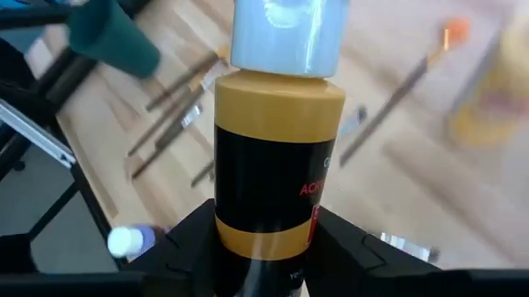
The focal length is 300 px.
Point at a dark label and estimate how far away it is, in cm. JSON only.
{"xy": [271, 173], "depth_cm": 7.1}
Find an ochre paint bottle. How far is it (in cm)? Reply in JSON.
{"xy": [279, 105], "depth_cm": 6.5}
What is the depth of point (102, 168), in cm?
45.2
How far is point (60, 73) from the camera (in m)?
0.518
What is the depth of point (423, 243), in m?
0.267
